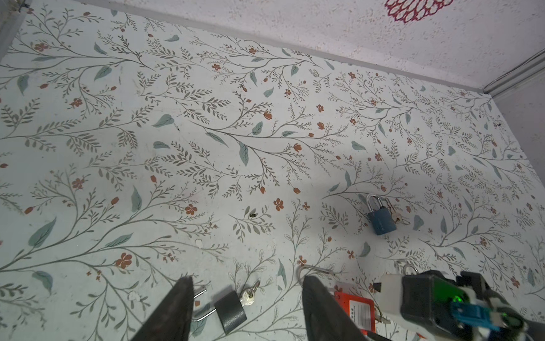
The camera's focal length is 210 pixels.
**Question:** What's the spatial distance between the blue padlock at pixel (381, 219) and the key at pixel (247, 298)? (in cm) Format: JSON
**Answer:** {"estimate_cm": 24.0}

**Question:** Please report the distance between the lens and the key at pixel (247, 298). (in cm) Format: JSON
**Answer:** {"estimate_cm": 25.6}

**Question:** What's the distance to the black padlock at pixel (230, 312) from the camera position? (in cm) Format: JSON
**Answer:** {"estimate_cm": 23.5}

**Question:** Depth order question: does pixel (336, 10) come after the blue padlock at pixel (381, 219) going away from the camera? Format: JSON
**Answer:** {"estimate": true}

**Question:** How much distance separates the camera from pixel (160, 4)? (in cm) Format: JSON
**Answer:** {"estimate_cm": 38.3}

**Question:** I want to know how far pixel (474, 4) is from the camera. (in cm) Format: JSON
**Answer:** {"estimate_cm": 50.1}

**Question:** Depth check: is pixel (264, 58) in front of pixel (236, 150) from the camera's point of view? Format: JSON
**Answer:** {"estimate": false}

